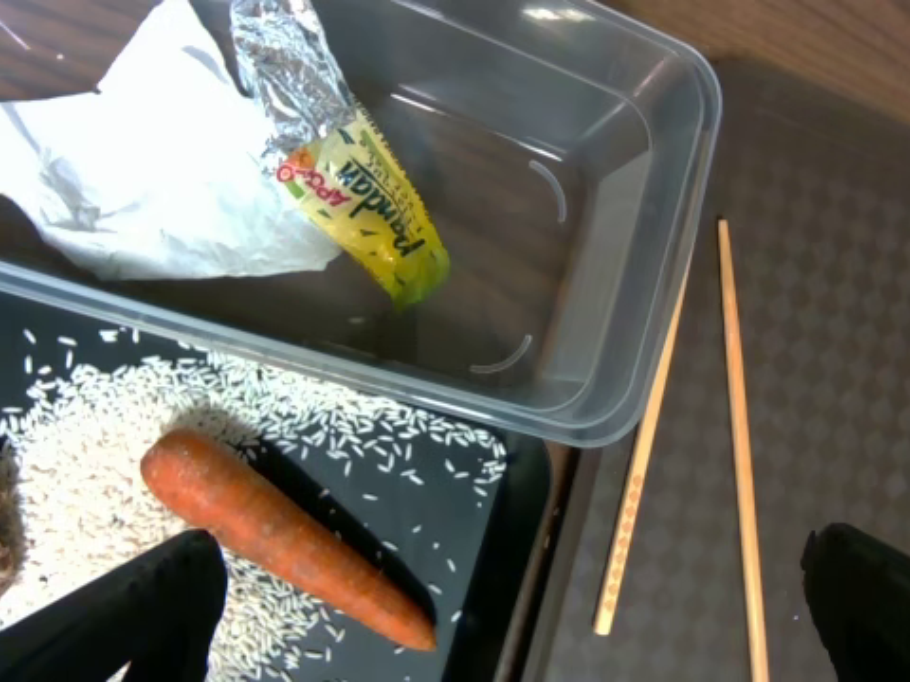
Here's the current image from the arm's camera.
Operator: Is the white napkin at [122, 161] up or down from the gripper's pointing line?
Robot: up
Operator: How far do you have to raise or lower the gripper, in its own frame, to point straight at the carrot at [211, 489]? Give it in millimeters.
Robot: down by 72
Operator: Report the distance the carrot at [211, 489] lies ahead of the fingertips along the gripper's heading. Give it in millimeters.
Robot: 103
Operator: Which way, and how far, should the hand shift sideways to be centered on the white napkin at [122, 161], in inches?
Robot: left by 5.9
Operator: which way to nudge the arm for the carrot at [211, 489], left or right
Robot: left
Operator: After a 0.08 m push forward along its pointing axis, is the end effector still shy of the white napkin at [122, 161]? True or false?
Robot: True.
